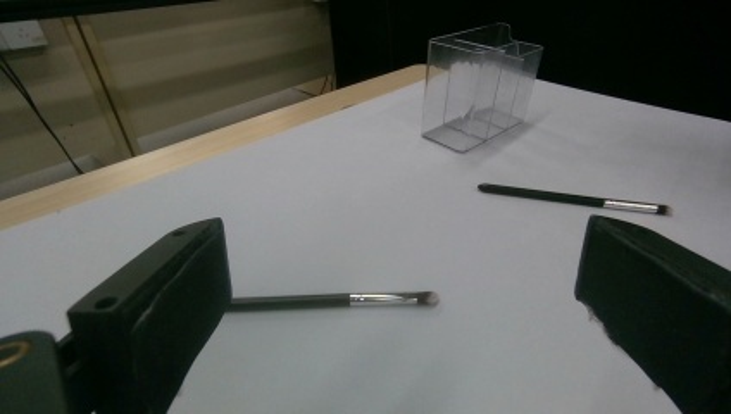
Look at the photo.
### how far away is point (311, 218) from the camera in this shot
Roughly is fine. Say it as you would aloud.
Thirty centimetres

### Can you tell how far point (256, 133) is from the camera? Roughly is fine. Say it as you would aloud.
Forty-six centimetres

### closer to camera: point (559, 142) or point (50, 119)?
Point (559, 142)

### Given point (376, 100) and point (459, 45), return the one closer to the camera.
Point (459, 45)

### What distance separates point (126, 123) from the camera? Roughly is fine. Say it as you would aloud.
One hundred thirty centimetres

